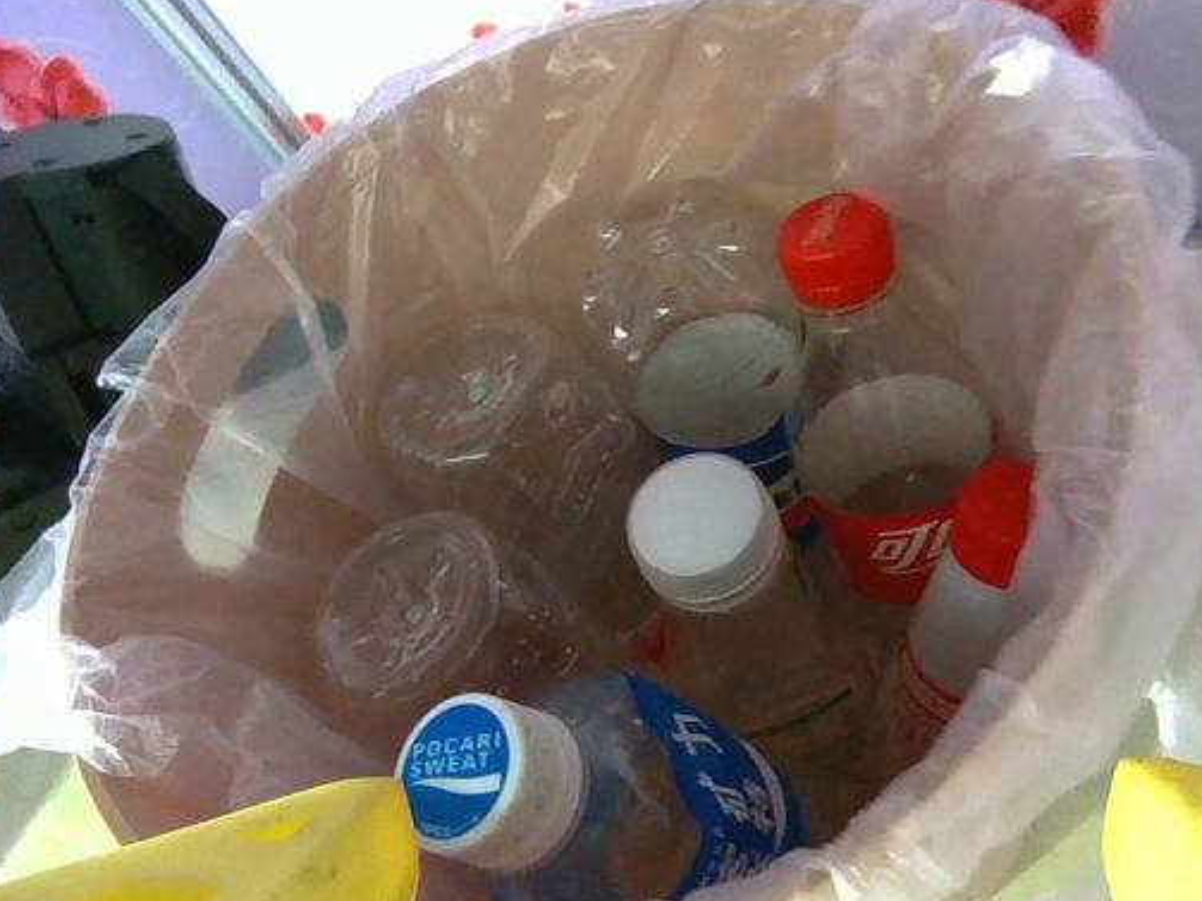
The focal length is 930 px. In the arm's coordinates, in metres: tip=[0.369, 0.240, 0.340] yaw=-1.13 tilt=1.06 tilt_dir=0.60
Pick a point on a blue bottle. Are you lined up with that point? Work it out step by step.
Blue bottle: at (603, 797)
Spot straight below the gripper: (839, 884)
Gap right in the image ≈ -0.057 m
Gap up in the image ≈ 0.028 m
Image right, in the arm's axes = (cos(yaw), sin(yaw)) = (cos(-1.13), sin(-1.13)) = (0.427, -0.904)
Image up, in the arm's axes = (-sin(yaw), cos(yaw)) = (0.904, 0.427)
Move = gap right · image right + gap up · image up = -0.057 · (0.427, -0.904) + 0.028 · (0.904, 0.427) = (0.001, 0.063) m
Goal = tip + move = (0.369, 0.240) + (0.001, 0.063) = (0.370, 0.303) m
Length of the move = √(0.001² + 0.063²) = 0.063 m
Lined up (within 0.02 m)? 0.063 ≥ 0.02, so no
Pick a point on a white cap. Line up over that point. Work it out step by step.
White cap: at (703, 526)
Spot straight below the gripper: (839, 884)
Gap right in the image ≈ -0.044 m
Gap up in the image ≈ 0.101 m
Image right, in the arm's axes = (cos(yaw), sin(yaw)) = (cos(-1.13), sin(-1.13)) = (0.427, -0.904)
Image up, in the arm's axes = (-sin(yaw), cos(yaw)) = (0.904, 0.427)
Move = gap right · image right + gap up · image up = -0.044 · (0.427, -0.904) + 0.101 · (0.904, 0.427) = (0.073, 0.083) m
Goal = tip + move = (0.369, 0.240) + (0.073, 0.083) = (0.442, 0.323) m
Length of the move = √(0.073² + 0.083²) = 0.111 m
Lined up to begin with (within 0.02 m)? 0.111 ≥ 0.02, so no
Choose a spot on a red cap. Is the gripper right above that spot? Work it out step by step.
Red cap: at (837, 252)
Spot straight below the gripper: (839, 884)
Gap right in the image ≈ 0.003 m
Gap up in the image ≈ 0.152 m
Image right, in the arm's axes = (cos(yaw), sin(yaw)) = (cos(-1.13), sin(-1.13)) = (0.427, -0.904)
Image up, in the arm's axes = (-sin(yaw), cos(yaw)) = (0.904, 0.427)
Move = gap right · image right + gap up · image up = 0.003 · (0.427, -0.904) + 0.152 · (0.904, 0.427) = (0.139, 0.062) m
Goal = tip + move = (0.369, 0.240) + (0.139, 0.062) = (0.508, 0.302) m
Length of the move = √(0.139² + 0.062²) = 0.152 m
Lined up (within 0.02 m)? 0.152 ≥ 0.02, so no
